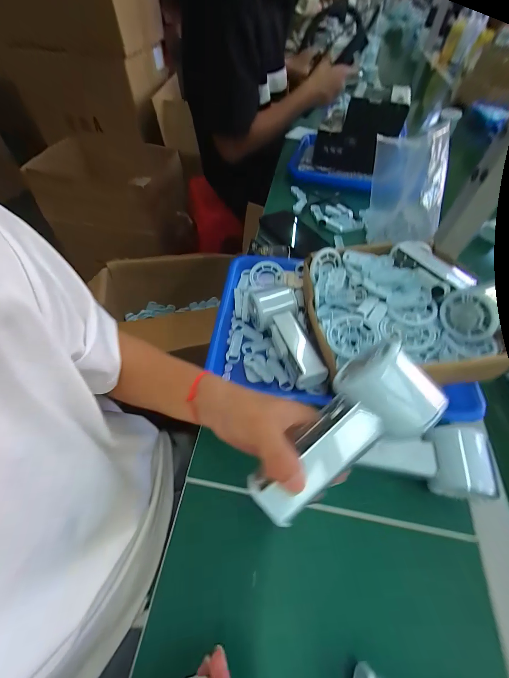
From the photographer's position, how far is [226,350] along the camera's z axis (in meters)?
0.380

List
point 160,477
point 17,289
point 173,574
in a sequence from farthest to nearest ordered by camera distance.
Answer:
point 160,477 > point 173,574 > point 17,289

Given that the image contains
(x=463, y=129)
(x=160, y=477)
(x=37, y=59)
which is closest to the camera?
(x=160, y=477)

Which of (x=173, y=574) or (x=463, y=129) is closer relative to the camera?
(x=173, y=574)

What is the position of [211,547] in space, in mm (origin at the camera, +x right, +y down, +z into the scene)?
(-44, 216, 282)

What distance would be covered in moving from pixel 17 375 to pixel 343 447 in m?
0.219

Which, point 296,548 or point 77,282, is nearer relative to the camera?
point 77,282

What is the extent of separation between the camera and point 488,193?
1.156 feet

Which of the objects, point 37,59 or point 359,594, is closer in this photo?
point 359,594

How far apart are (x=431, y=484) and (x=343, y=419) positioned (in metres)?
0.160

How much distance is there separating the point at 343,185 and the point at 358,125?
0.115 metres

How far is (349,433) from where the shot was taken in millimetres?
198

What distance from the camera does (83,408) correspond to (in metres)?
0.216

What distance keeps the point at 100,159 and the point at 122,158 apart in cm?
12.3

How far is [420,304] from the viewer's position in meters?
0.328

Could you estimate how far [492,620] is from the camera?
0.760ft

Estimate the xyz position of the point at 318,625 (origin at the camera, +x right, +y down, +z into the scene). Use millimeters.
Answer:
(57, 255, 244)

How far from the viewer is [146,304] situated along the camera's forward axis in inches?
35.11

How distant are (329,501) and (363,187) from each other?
2.009 feet

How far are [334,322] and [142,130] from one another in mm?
1204

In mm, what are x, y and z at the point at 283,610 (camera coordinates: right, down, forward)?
(26, 250, 252)

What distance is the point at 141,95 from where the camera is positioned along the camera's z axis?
938 millimetres

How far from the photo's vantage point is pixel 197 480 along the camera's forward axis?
0.296 meters
